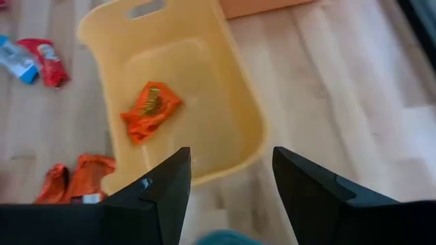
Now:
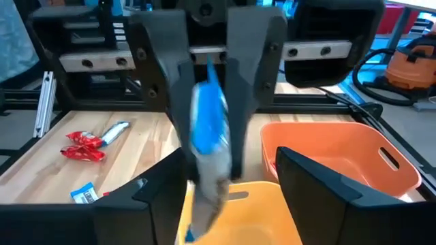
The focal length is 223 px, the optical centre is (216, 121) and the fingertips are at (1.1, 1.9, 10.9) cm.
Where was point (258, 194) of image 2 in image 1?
[175, 1]
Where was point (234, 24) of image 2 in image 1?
out of view
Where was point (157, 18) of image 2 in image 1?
out of view
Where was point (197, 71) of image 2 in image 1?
out of view
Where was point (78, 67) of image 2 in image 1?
out of view
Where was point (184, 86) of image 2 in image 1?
out of view
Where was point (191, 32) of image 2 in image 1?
out of view
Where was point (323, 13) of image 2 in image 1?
out of view
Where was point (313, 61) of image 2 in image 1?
out of view
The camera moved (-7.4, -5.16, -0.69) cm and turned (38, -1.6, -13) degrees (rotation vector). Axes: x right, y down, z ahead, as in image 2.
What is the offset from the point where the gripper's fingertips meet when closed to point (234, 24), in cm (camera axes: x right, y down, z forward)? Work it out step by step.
In image 1: out of view, so can't triangulate
Depth by eye ≈ 10.4 cm
Right of the camera = (x − centre x) × depth ÷ focal length = (234 − 216) × 10.4 ÷ 223 = 0.8 cm
Down from the camera = (y − centre y) × depth ÷ focal length = (24 − 121) × 10.4 ÷ 223 = -4.5 cm
Offset = (right, down, depth) − fingertips = (0.8, -4.5, 10.4) − (1.1, 1.9, 10.9) = (-0.3, -6.4, -0.5) cm
Would closing now pinch that exact spot? no
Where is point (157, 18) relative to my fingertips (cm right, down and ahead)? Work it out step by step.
In image 1: out of view, so can't triangulate
Depth by eye ≈ 10.3 cm
Right of the camera = (x − centre x) × depth ÷ focal length = (157 − 216) × 10.3 ÷ 223 = -2.7 cm
Down from the camera = (y − centre y) × depth ÷ focal length = (18 − 121) × 10.3 ÷ 223 = -4.8 cm
Offset = (right, down, depth) − fingertips = (-2.7, -4.8, 10.3) − (1.1, 1.9, 10.9) = (-3.8, -6.7, -0.6) cm
Would closing now pinch that exact spot? no
